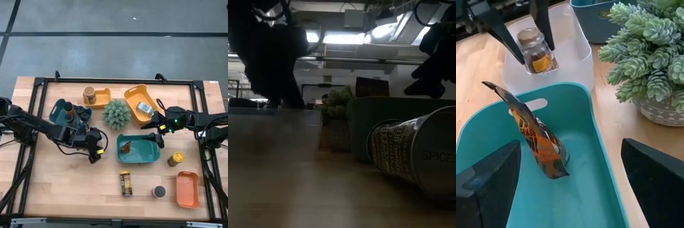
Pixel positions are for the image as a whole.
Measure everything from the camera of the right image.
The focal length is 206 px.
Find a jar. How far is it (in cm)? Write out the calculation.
Pixel: (533, 56)
Edges: (522, 55), (547, 46)
Size in the image = sqrt((547 - 522)^2 + (55 - 46)^2) = 27 px
Actual size: about 3.5 cm
Depth = focal length * actual size / size in the image = 206 * 3.5 / 27 = 26.7 cm
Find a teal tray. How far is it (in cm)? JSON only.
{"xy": [603, 189], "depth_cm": 21.1}
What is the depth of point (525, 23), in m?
0.40
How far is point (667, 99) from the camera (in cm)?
18.9
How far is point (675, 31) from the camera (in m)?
0.16
